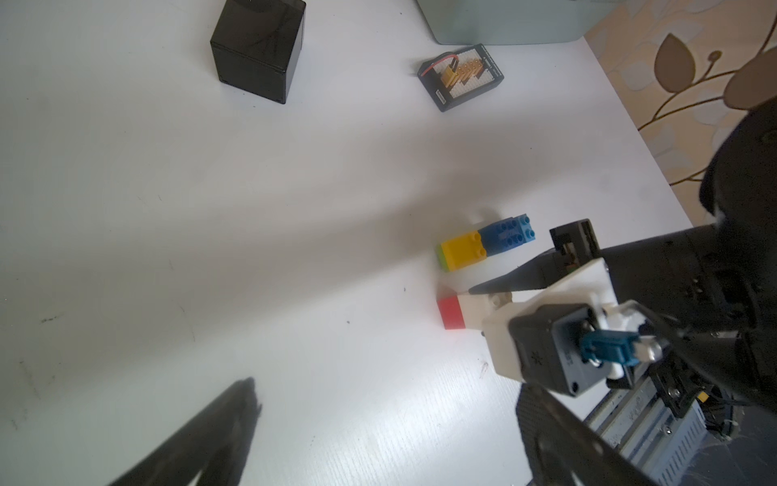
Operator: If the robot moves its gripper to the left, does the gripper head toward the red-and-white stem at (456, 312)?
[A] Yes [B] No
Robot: [B]
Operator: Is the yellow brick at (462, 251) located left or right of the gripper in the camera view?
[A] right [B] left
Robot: [A]
